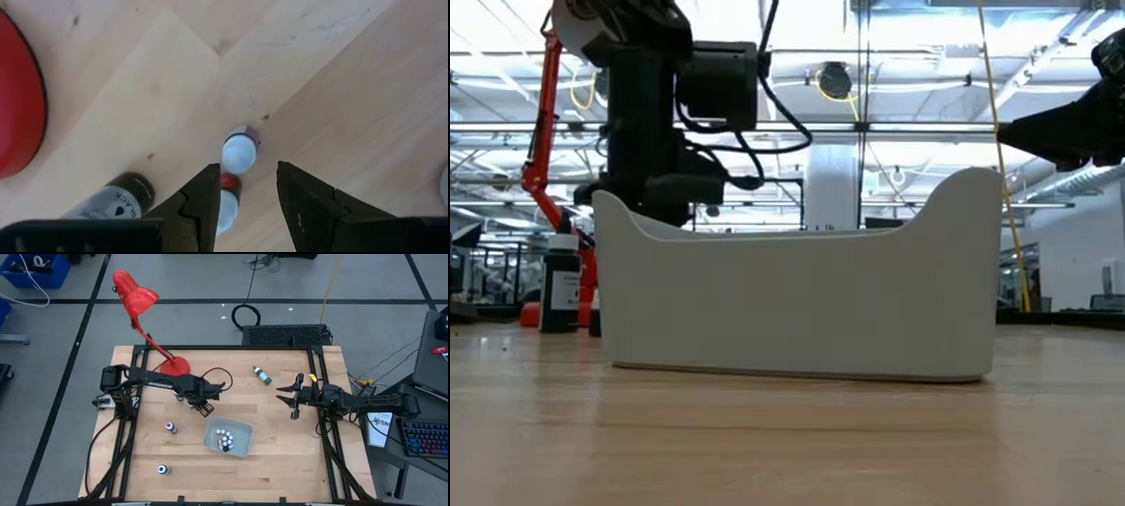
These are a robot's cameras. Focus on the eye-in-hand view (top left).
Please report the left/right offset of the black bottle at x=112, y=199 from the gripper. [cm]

left by 7.6

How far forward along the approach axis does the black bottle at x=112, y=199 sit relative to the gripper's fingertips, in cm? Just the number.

1.2

